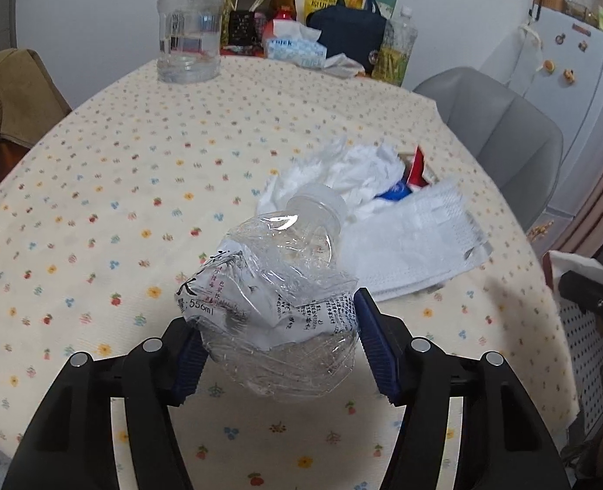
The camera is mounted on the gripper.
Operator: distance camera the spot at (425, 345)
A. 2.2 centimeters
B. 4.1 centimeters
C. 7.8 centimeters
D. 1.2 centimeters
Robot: C
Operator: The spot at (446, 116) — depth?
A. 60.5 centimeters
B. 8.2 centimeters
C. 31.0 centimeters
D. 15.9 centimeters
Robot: A
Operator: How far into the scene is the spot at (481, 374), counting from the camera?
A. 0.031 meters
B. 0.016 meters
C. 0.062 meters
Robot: C
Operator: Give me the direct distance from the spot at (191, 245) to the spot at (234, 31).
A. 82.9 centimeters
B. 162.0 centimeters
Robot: A
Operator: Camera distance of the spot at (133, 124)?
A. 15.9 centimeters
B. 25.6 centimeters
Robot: B
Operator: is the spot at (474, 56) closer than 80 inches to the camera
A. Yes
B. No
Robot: A
